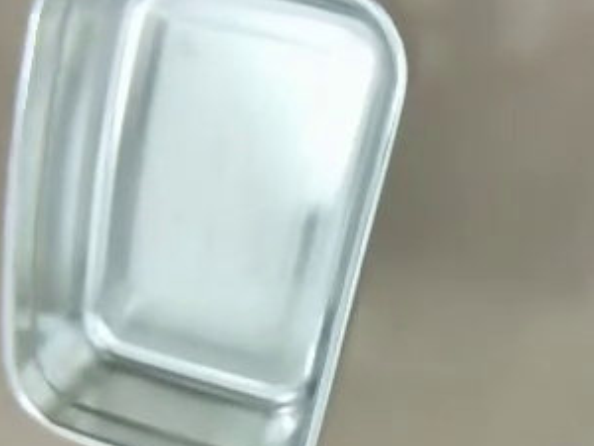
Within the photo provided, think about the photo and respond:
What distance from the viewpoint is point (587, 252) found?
26.2cm

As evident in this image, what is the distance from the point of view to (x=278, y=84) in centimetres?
27.1

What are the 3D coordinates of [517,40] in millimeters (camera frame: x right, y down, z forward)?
(77, -68, 247)

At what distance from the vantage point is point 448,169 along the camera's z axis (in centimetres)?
26.6

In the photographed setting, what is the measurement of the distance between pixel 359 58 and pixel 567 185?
3.58 inches

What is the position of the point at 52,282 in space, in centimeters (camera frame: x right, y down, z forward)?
(-10.9, 2.4, 30.6)

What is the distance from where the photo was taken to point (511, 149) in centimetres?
25.8

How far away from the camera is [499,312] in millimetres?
277

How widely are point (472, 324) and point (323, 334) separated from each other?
61 mm

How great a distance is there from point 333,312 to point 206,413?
73 millimetres

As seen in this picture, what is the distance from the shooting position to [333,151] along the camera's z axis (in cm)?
27.3

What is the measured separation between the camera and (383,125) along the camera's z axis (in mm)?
243

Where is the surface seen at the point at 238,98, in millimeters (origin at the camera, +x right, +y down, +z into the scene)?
(-23, -48, 276)

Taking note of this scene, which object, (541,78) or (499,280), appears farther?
(499,280)

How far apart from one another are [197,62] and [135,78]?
0.027 meters

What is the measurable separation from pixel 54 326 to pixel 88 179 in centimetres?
6.5

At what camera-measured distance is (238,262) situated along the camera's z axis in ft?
0.970

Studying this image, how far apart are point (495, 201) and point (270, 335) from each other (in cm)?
10.9

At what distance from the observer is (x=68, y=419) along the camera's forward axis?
278 millimetres

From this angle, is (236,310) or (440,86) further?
(236,310)

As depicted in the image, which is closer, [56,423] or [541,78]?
[541,78]

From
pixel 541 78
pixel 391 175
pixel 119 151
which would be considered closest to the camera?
pixel 541 78

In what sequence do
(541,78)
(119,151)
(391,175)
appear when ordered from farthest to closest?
1. (119,151)
2. (391,175)
3. (541,78)
